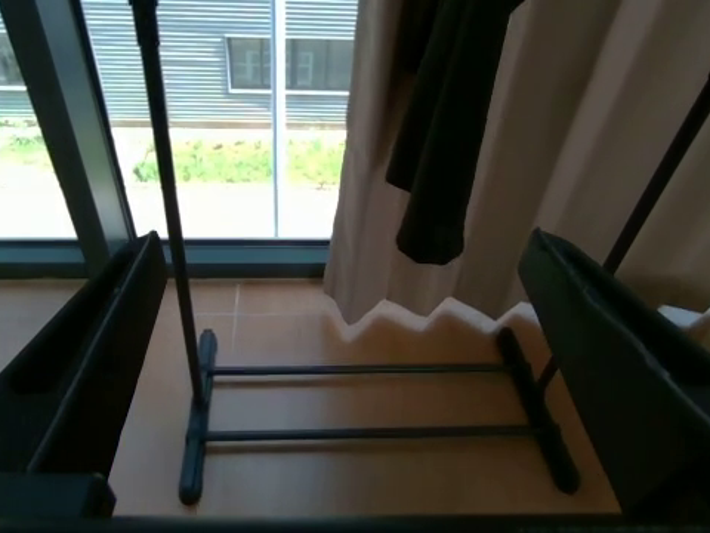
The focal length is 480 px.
Estimate depth: the spot at (206, 218). In centimeters, please. No need to be exact. Write numbers in words.
=> one hundred thirty-five centimetres
Estimate how far from the lens the spot at (25, 194) is. In centimeters, please. No need to be exact. Write numbers in words.
=> one hundred twenty-four centimetres
How far back from the lens is the spot at (259, 391) (centimeters)? No need to be exact. Write numbers in words.
=> one hundred eleven centimetres
